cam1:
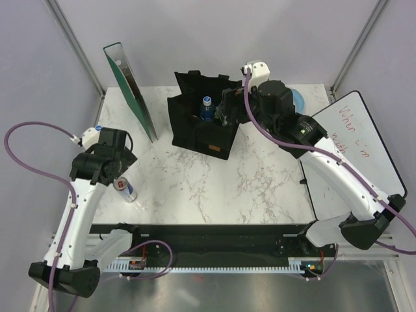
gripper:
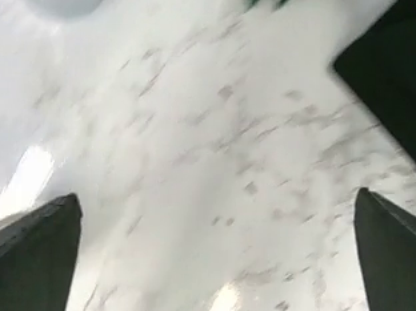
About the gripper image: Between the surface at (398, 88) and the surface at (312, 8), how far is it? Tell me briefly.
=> Just about 0.105 metres.
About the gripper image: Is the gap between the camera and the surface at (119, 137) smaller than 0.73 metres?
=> Yes
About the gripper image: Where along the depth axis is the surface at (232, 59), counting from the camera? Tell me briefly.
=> Around 0.450 metres.
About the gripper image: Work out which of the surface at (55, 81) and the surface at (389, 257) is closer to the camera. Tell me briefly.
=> I'd say the surface at (389, 257).
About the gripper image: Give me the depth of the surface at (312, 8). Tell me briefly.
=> 0.468 metres from the camera.
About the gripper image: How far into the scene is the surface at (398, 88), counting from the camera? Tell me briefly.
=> It's 0.447 metres away.
